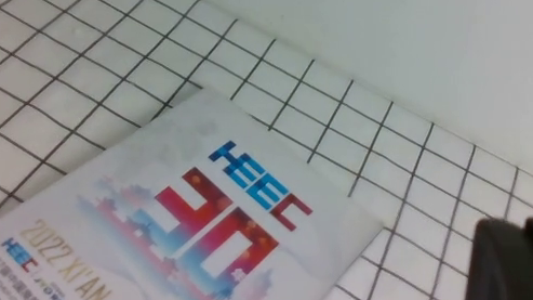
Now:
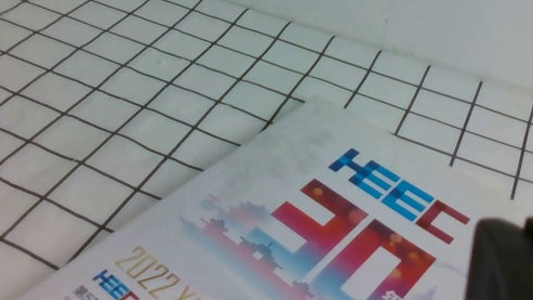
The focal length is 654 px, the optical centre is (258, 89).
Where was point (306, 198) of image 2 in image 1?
[185, 184]
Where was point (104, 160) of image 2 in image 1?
[16, 130]
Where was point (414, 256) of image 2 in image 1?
[263, 240]
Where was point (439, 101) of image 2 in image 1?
[314, 96]
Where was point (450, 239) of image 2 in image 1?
[293, 228]
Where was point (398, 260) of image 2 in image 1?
[249, 243]
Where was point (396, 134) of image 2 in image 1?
[271, 127]
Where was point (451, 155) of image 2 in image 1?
[312, 150]
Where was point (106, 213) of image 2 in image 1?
[15, 182]
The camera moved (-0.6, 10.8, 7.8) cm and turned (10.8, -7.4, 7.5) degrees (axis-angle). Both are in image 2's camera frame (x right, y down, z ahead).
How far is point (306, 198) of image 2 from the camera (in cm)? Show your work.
In image 1: (185, 184)
Lens distortion: small
With the camera's turn undone = (185, 184) rotated by (-10.8, 7.4, -7.5) degrees = (290, 318)
Parallax in y = 318 − 198 = 120 px
Pixels from centre = 318 − 89 = 229 px
Depth = (focal length × move down − pixels from centre × move ahead) / parallax = (654 × 10.8 − 229 × 7.8) / 120 = (7063.2 − 1786.2) / 120 = 5277 / 120 = 44.0 cm
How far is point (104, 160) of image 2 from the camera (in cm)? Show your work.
In image 1: (16, 130)
Lens distortion: small
With the camera's turn undone = (16, 130) rotated by (-10.8, 7.4, -7.5) degrees = (117, 279)
Parallax in y = 279 − 160 = 119 px
Pixels from centre = 279 − 89 = 190 px
Depth = (focal length × move down − pixels from centre × move ahead) / parallax = (654 × 10.8 − 190 × 7.8) / 119 = (7063.2 − 1482) / 119 = 5581.2 / 119 = 46.9 cm
